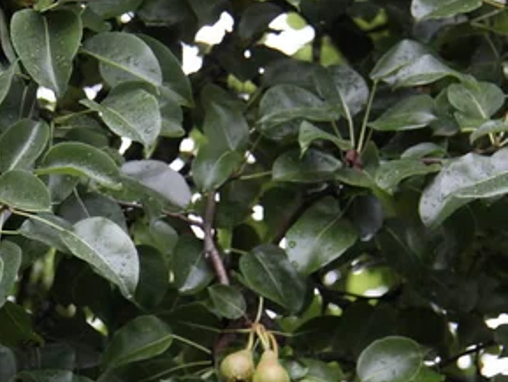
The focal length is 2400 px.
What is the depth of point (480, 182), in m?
1.346
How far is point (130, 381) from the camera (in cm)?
147.6
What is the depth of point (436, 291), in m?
1.585
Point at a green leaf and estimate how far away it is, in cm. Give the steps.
Location: (220, 139)
Edges: (213, 189), (225, 92)
Size in pixels = √((225 - 213)² + (189 - 92)²) = 98 px
Physical size ≈ 6.1 cm
Distance = focal length · physical size / size in pixels = 2400 · 6.1 / 98 = 149.4 cm
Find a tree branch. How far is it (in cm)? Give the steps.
Location: (211, 242)
Edges: (208, 194), (222, 284)
Size in pixels = √((222 - 208)² + (284 - 194)²) = 91 px
Physical size ≈ 5.6 cm
Distance = focal length · physical size / size in pixels = 2400 · 5.6 / 91 = 147.7 cm
